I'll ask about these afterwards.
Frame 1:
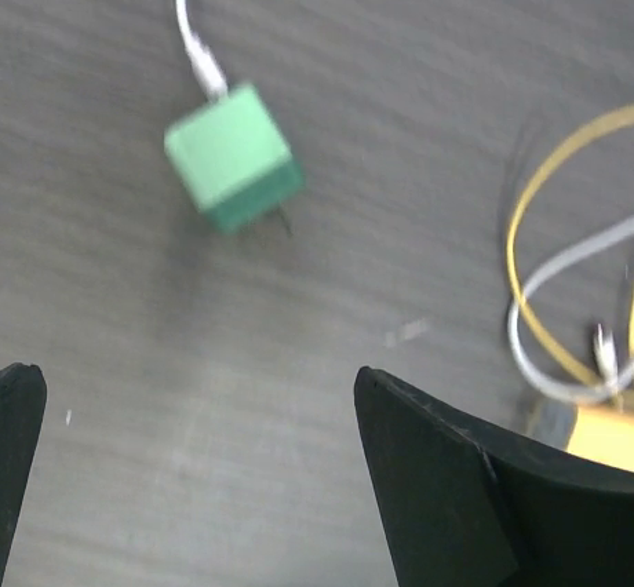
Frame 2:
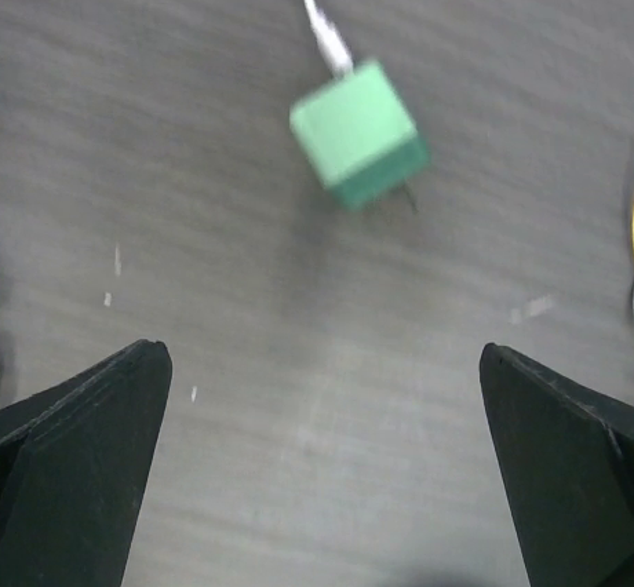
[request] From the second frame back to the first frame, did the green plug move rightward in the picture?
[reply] no
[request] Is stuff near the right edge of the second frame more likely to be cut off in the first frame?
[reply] no
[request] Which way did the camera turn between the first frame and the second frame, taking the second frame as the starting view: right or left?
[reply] right
